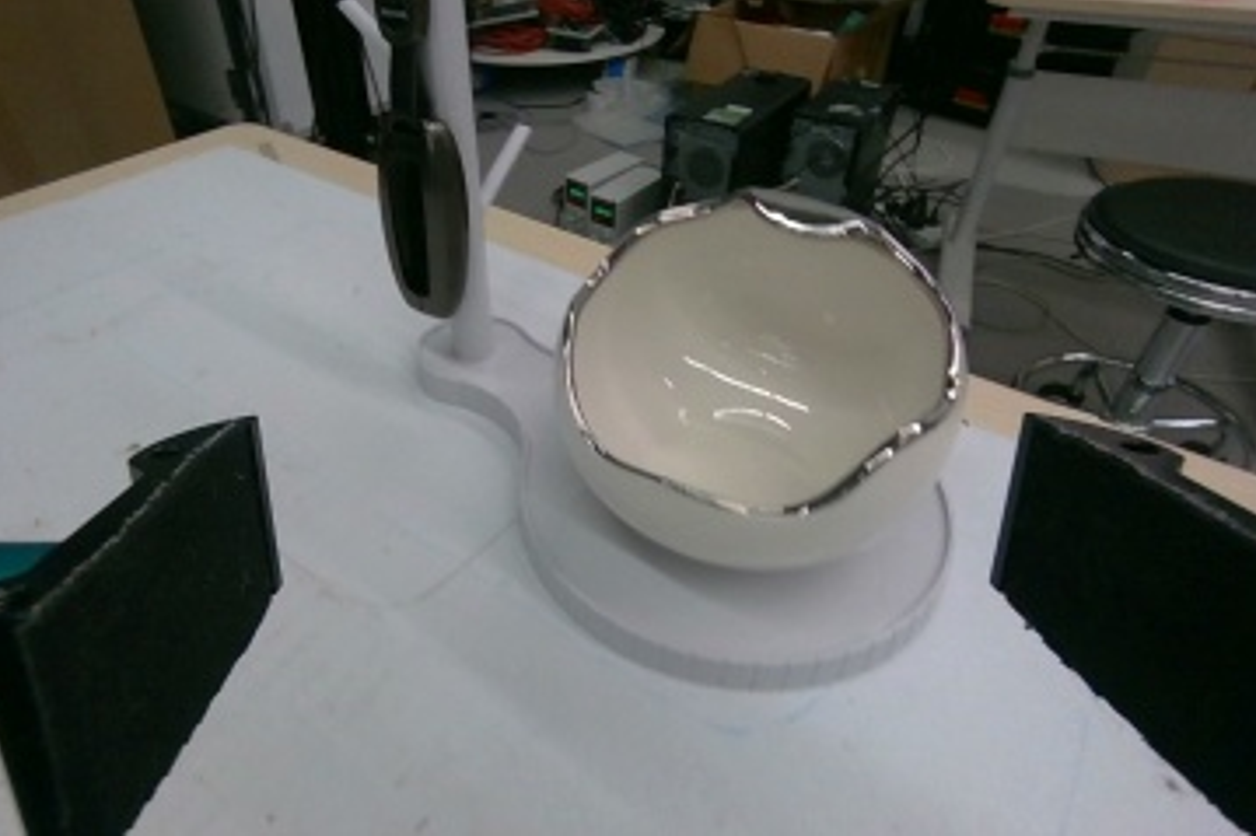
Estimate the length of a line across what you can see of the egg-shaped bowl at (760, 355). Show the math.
True size ≈ 12.8 cm
Opposite edges: (760, 194), (760, 568)
Size in pixels = 568 - 194 = 374 px
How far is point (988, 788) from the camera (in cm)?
22.4
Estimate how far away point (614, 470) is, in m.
0.235
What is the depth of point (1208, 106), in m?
1.371
